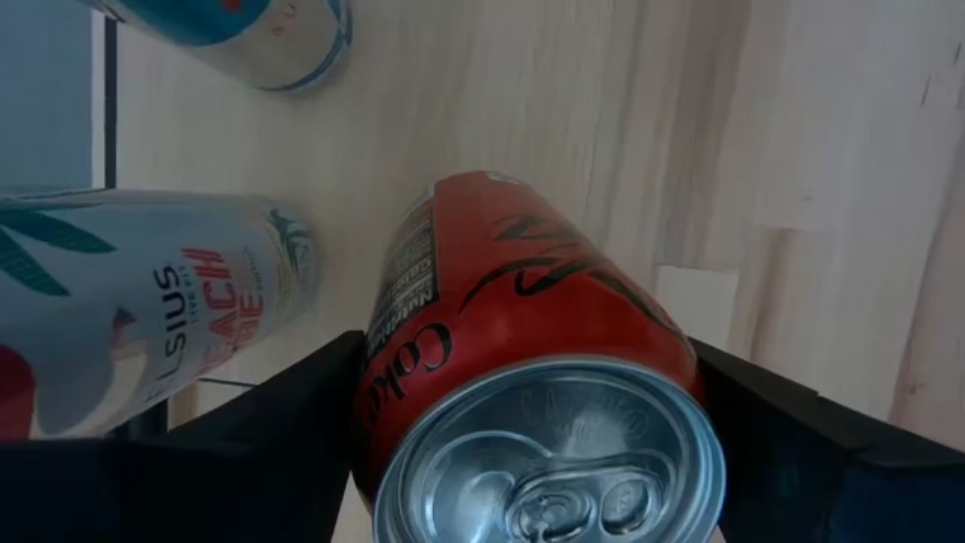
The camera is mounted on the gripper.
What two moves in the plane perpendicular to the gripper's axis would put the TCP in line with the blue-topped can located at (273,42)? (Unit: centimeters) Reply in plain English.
The alignment correction needed for the blue-topped can located at (273,42) in the gripper's frame is 7.4 cm to the left and 7.2 cm up.
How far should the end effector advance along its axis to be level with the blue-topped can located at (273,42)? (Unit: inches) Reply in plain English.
The approach-axis offset between the TCP and the blue-topped can located at (273,42) is 2.5 in.
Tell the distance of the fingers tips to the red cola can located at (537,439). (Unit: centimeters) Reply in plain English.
The red cola can located at (537,439) lies roughly 3.6 cm from the fingertips.
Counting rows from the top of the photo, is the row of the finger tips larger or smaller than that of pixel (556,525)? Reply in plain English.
The row number is smaller for the finger tips.
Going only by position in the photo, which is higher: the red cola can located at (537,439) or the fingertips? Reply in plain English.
In the photo, the fingertips appear higher than the red cola can located at (537,439).
